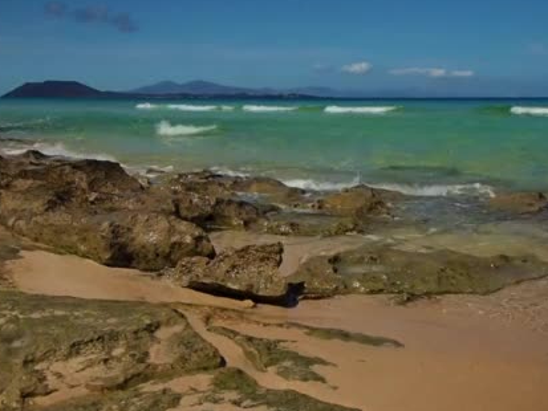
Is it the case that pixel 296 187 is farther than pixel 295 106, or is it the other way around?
pixel 295 106

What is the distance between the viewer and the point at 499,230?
32.1ft

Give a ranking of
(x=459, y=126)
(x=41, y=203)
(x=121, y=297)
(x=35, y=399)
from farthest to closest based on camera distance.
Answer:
(x=459, y=126) → (x=41, y=203) → (x=121, y=297) → (x=35, y=399)

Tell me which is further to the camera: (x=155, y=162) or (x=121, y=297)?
(x=155, y=162)

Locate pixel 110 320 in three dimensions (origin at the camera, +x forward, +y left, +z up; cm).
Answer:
(442, 107, -75)

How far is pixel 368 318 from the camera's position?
578cm

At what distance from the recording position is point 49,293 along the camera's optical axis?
5261 mm

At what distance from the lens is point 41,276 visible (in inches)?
224

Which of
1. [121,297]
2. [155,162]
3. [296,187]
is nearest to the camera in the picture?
[121,297]

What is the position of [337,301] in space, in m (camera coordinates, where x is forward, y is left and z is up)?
(6.26, -0.60, -0.91)

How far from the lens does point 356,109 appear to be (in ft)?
202

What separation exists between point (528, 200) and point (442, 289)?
237 inches

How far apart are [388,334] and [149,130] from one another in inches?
1224

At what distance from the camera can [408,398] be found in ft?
13.1

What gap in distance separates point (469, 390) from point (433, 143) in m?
21.2

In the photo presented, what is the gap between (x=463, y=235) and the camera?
944 cm

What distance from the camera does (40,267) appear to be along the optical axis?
5955mm

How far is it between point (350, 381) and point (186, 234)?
3128mm

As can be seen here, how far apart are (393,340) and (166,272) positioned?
230 centimetres

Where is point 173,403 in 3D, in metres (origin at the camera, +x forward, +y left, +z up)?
(3.57, 0.54, -1.05)

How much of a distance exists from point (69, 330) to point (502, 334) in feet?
11.4

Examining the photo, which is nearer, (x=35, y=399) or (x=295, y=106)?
(x=35, y=399)

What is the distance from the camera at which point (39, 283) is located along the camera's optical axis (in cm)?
552
